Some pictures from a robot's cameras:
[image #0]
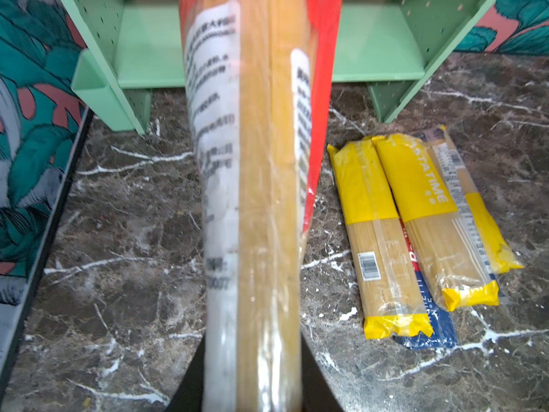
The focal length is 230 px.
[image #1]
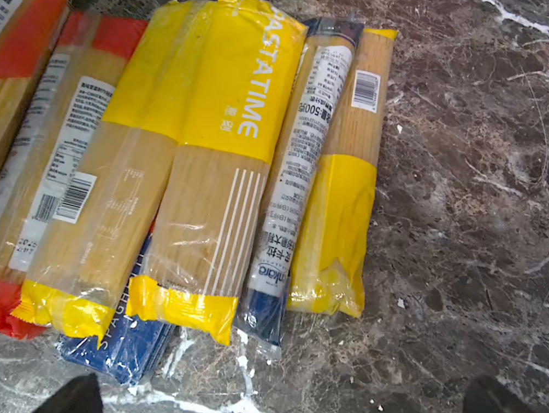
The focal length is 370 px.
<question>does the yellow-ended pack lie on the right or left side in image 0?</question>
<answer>right</answer>
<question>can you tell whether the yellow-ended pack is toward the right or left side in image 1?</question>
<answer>left</answer>
